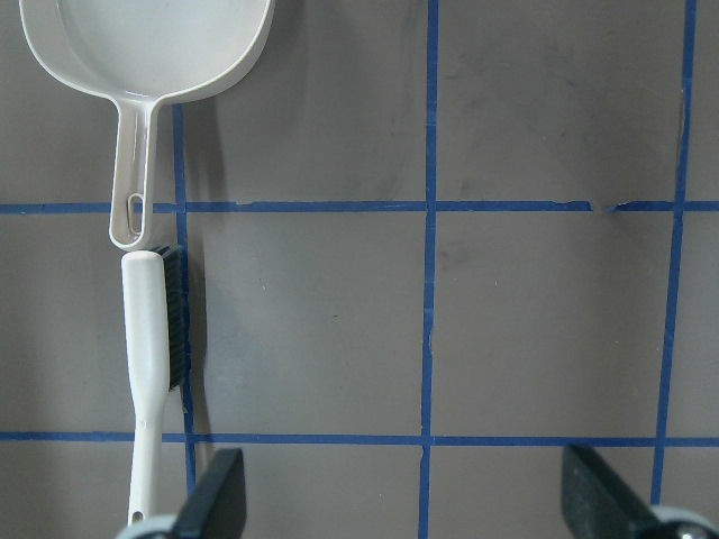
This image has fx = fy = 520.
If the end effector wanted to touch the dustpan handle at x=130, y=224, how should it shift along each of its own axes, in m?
left: 0.225 metres / up: 0.070 metres / forward: 0.324 metres
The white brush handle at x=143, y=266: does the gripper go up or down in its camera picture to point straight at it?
up
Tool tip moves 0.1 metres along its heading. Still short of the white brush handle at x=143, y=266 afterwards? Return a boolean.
true
